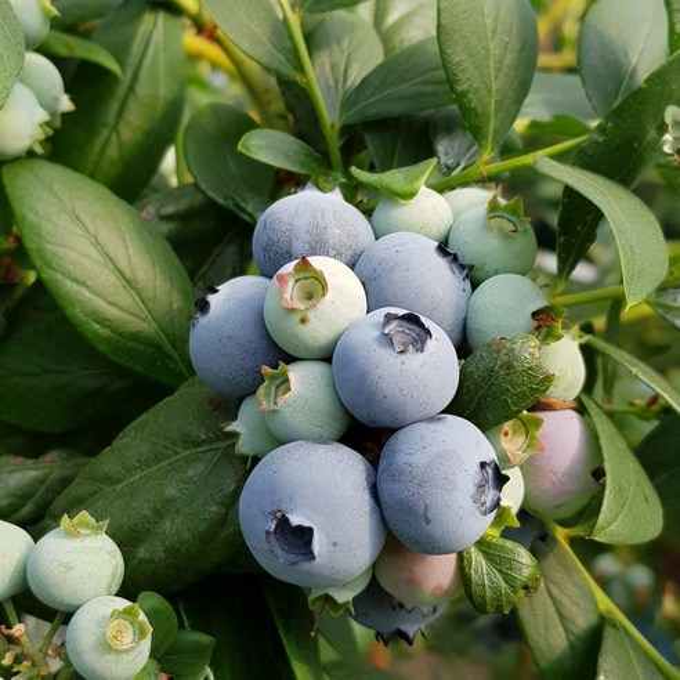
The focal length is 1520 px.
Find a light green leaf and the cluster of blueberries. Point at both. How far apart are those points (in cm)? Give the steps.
Light green leaf: at (105, 267), depth ≈ 22.0 cm
Cluster of blueberries: at (384, 395), depth ≈ 17.5 cm
Offset across the image ≈ 4.3 cm
Depth offset = 22.0 - 17.5 = 4.5 cm
Distance = sqrt(offset across the image^2 + depth offset^2) = sqrt(4.3^2 + 4.5^2) = 6.2 cm
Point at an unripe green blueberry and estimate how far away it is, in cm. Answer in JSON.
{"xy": [561, 466], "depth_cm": 19.7}
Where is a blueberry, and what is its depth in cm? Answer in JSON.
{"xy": [313, 514], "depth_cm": 17.3}
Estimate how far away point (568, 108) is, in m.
0.26
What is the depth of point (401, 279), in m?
0.19
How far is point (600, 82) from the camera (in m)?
0.23
